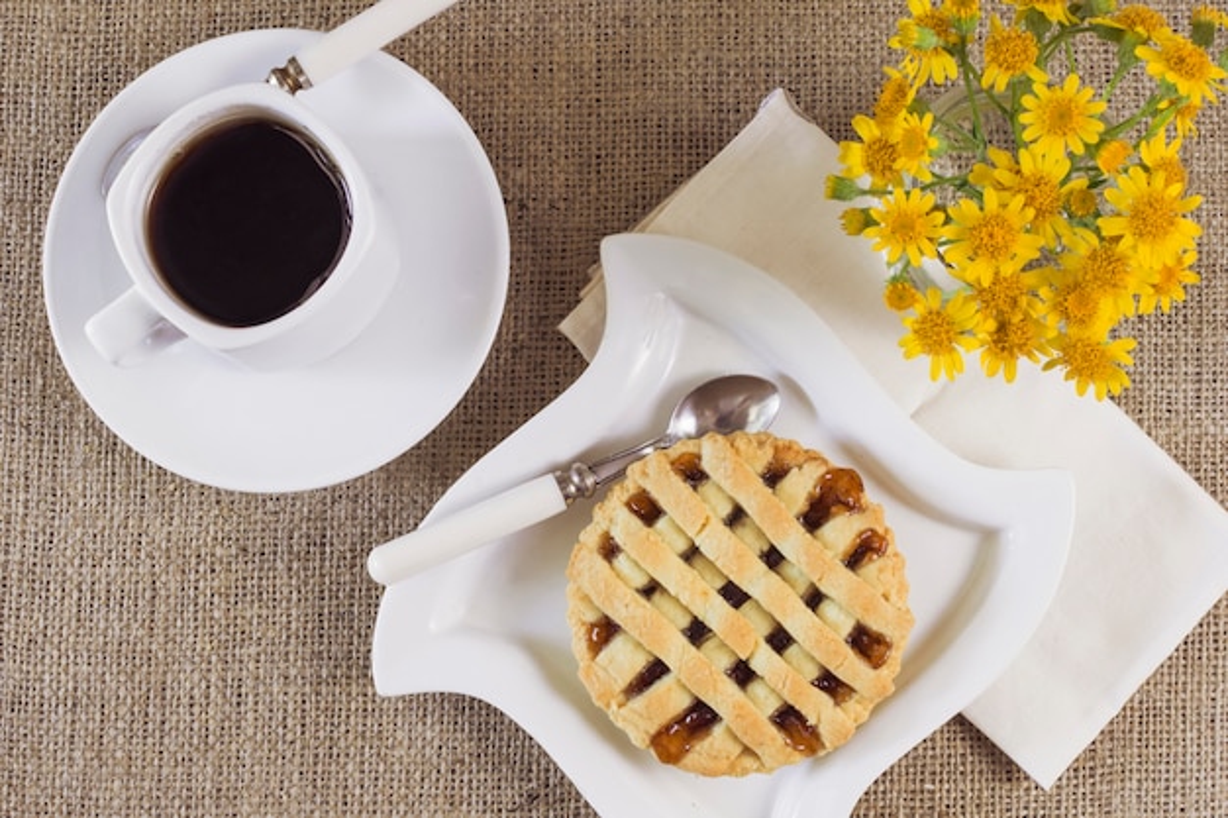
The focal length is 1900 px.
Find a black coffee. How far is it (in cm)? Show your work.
Position in the image: (248, 222)
Opposite edges: (191, 306), (305, 136)
Apparent size = sqrt((305 - 191)**2 + (306 - 136)**2) = 205 px
Physical size ~ 6.2 cm
Distance = focal length * physical size / apparent size = 1900 * 6.2 / 205 = 57.5 cm
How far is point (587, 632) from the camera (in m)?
0.616
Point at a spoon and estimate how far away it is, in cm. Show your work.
Position in the image: (575, 481)
Opposite edges: (371, 575), (775, 387)
Apparent size = sqrt((775 - 371)**2 + (575 - 387)**2) = 446 px
Physical size ~ 14.4 cm
Distance = focal length * physical size / apparent size = 1900 * 14.4 / 446 = 61.3 cm
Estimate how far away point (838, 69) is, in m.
0.677
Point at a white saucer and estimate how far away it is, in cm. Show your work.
Position in the image: (350, 383)
Opposite edges: (99, 414), (487, 163)
Apparent size = sqrt((487 - 99)**2 + (414 - 163)**2) = 462 px
Physical size ~ 14.8 cm
Distance = focal length * physical size / apparent size = 1900 * 14.8 / 462 = 60.9 cm
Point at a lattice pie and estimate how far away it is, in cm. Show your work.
Position in the image: (736, 603)
Opposite edges: (583, 532), (893, 673)
Apparent size = sqrt((893 - 583)**2 + (673 - 532)**2) = 341 px
Physical size ~ 11.0 cm
Distance = focal length * physical size / apparent size = 1900 * 11.0 / 341 = 61.3 cm
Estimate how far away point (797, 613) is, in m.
0.607
